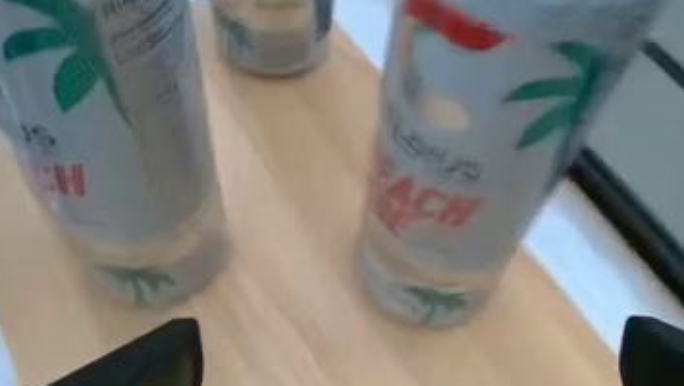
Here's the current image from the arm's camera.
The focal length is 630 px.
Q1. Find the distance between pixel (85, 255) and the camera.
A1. 21.0 centimetres

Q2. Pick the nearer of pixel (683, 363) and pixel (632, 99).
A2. pixel (683, 363)

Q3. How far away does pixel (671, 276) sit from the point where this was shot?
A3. 42.6 centimetres

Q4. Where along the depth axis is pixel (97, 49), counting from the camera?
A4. 14.1 centimetres

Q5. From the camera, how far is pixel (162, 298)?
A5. 23.1 centimetres

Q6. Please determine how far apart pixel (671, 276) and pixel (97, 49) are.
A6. 41.2 centimetres

